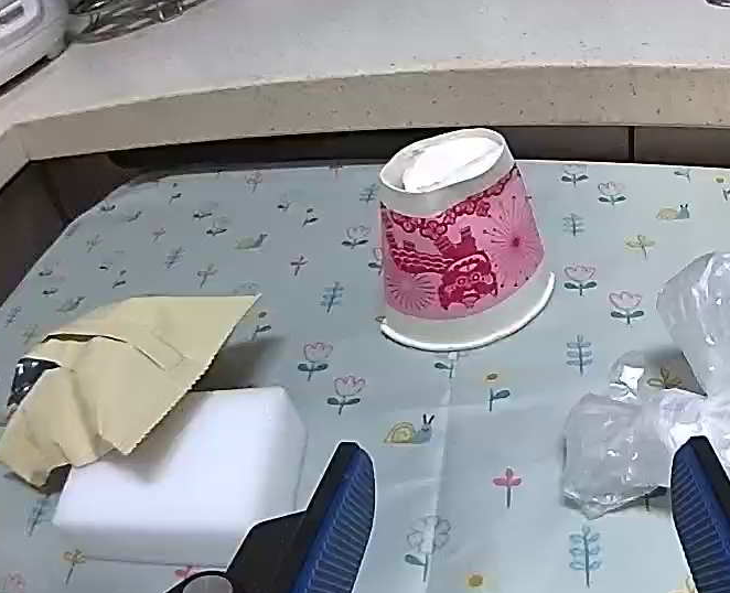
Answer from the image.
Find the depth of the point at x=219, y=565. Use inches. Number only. 10
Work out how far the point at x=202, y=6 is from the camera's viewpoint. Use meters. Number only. 0.66
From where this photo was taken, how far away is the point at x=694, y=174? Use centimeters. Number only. 37
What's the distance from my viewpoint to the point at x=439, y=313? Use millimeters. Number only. 301
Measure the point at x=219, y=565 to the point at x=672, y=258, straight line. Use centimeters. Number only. 26
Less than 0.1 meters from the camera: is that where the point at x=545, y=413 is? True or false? False.
